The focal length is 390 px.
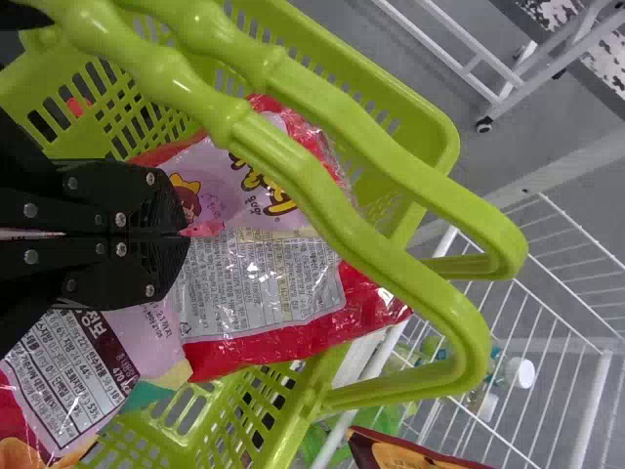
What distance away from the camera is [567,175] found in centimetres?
32.0

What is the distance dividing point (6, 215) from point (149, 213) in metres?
0.062

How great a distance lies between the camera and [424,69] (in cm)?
140.9

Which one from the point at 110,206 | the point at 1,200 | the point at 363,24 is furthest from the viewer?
the point at 363,24

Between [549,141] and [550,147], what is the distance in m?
0.025

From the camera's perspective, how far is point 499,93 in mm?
1458

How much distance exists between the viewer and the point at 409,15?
144.7 centimetres

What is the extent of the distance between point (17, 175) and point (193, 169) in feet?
0.341

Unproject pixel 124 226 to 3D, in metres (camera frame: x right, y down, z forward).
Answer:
(-0.066, -0.002, 0.132)

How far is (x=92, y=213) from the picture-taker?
115mm

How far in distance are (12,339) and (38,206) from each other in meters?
0.034

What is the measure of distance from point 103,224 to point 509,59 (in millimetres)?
1782

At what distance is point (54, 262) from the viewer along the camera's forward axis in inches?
3.96

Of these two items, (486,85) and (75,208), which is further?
(486,85)

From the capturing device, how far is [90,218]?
4.54 inches

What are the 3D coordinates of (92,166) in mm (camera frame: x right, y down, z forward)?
(-68, -20, 116)

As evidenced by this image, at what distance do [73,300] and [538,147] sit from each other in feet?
5.619

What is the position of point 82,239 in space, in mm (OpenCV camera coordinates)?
(-69, 2, 112)

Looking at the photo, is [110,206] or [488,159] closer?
[110,206]

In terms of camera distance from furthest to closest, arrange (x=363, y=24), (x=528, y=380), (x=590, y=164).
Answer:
1. (x=363, y=24)
2. (x=528, y=380)
3. (x=590, y=164)

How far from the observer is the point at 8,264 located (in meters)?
0.087

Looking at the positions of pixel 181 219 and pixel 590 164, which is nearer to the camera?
pixel 181 219

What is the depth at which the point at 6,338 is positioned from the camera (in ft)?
0.308
